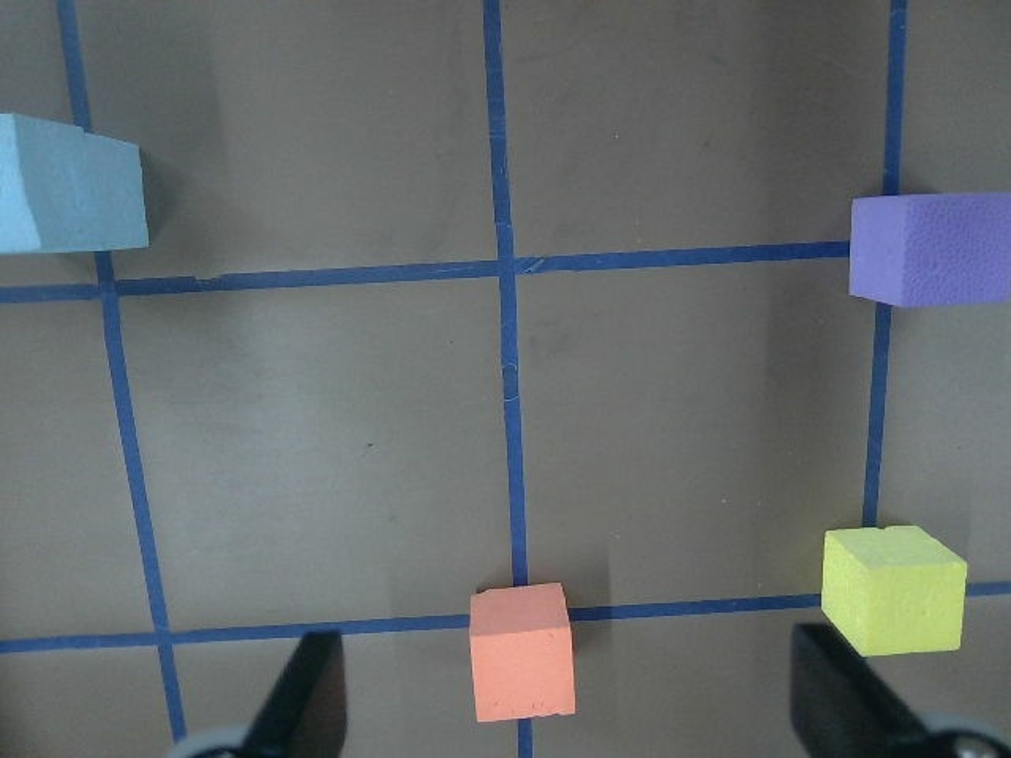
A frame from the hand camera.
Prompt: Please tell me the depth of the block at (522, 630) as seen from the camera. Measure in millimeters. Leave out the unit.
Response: 437

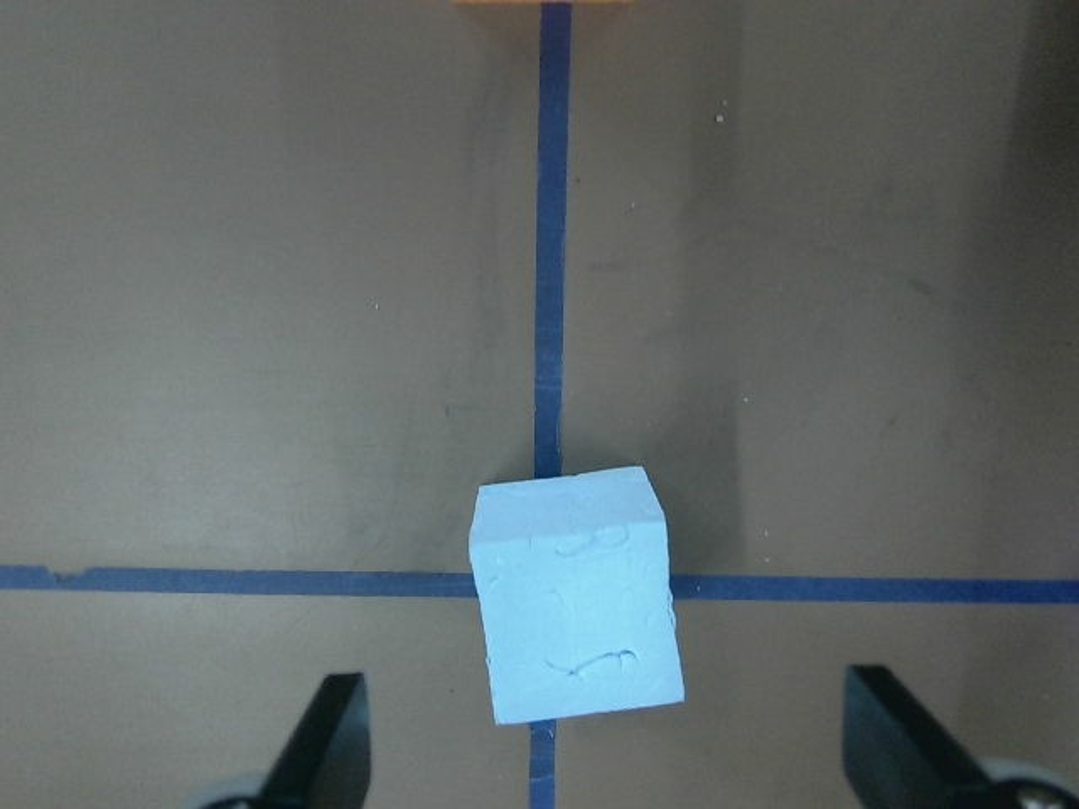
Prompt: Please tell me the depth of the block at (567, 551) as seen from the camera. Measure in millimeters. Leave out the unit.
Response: 231

